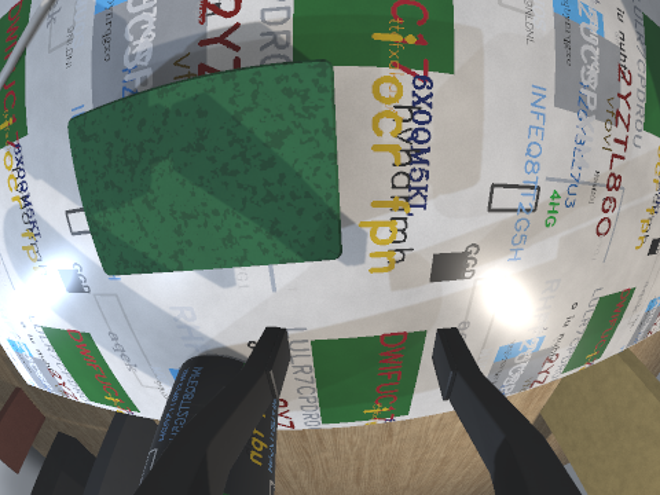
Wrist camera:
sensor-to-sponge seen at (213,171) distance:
8.8 centimeters
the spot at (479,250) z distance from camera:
13.5 centimeters
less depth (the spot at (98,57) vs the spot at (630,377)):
the spot at (98,57)
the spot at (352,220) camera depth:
12.6 centimeters
